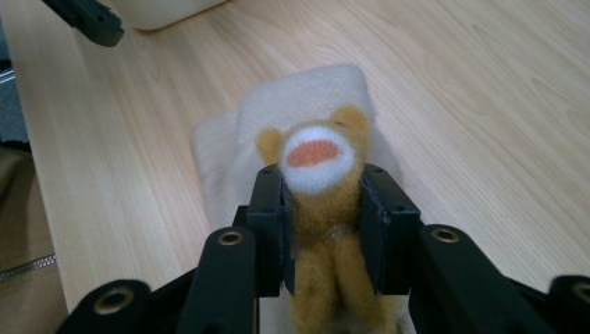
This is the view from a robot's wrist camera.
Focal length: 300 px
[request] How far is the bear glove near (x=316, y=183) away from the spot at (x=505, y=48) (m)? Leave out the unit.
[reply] 0.292
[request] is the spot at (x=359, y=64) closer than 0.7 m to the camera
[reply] Yes.
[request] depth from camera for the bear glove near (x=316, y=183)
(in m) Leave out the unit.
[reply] 0.087
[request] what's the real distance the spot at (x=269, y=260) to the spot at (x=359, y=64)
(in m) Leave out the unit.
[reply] 0.244
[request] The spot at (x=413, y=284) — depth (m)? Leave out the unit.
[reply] 0.073
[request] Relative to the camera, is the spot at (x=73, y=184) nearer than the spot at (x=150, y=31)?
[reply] Yes.
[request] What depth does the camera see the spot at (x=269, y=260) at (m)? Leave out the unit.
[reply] 0.075
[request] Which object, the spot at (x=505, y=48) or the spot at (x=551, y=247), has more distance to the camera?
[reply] spot at (x=505, y=48)
